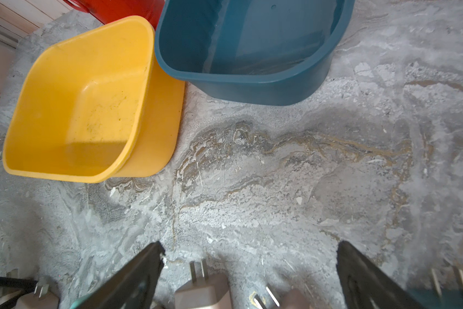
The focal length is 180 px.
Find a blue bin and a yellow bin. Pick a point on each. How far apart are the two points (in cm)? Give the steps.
Blue bin: pixel (248, 41), depth ≈ 21.6 cm
Yellow bin: pixel (93, 128), depth ≈ 28.9 cm
Gap in the image plane ≈ 26.0 cm
Depth gap = 28.9 - 21.6 = 7.3 cm
Distance = √(gap in the image plane² + depth gap²) = √(26.0² + 7.3²) = 27.0 cm
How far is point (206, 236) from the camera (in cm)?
18.5
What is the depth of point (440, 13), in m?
0.151
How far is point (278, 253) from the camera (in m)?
0.158
